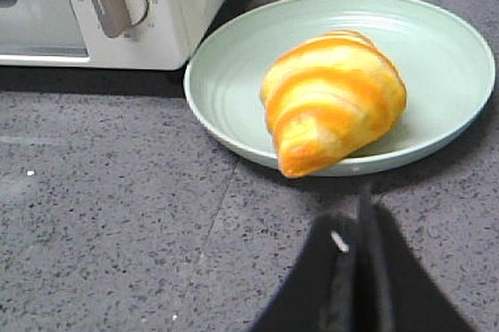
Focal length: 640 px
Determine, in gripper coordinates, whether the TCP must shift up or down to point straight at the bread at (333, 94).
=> down
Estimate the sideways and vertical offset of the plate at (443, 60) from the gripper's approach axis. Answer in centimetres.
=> right: 6.4 centimetres and down: 6.8 centimetres
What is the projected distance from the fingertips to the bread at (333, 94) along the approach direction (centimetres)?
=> 20.8 centimetres
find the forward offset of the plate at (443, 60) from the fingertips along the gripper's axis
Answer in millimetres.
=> 321 millimetres
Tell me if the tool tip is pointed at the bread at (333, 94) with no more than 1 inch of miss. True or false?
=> false
